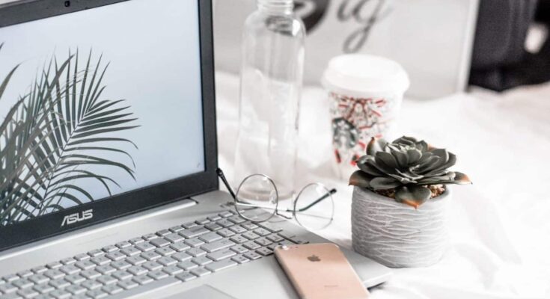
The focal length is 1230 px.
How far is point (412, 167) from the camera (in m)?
1.132
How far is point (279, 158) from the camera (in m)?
1.317
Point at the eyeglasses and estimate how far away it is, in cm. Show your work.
Pixel: (267, 201)
Edges: (218, 176), (333, 211)
Size in pixels = sqrt((333 - 218)^2 + (211 - 176)^2) = 120 px
Real size: about 12.3 cm
Depth = focal length * real size / size in pixels = 1230 * 12.3 / 120 = 126.1 cm
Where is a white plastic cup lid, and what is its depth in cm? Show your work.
Pixel: (364, 75)
Edges: (324, 73), (408, 78)
Size in pixels = sqrt((408 - 324)^2 + (78 - 73)^2) = 84 px
Real size: about 9.1 cm
Depth = focal length * real size / size in pixels = 1230 * 9.1 / 84 = 133.2 cm
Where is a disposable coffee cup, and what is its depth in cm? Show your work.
Pixel: (362, 103)
Edges: (343, 178), (373, 55)
Size in pixels = sqrt((373 - 343)^2 + (178 - 55)^2) = 127 px
Real size: about 13.7 cm
Depth = focal length * real size / size in pixels = 1230 * 13.7 / 127 = 132.7 cm
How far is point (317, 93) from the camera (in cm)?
159.1
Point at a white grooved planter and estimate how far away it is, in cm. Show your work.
Pixel: (399, 229)
Edges: (352, 221), (447, 237)
Size in pixels = sqrt((447 - 352)^2 + (237 - 221)^2) = 96 px
Real size: about 9.0 cm
Depth = focal length * real size / size in pixels = 1230 * 9.0 / 96 = 115.3 cm
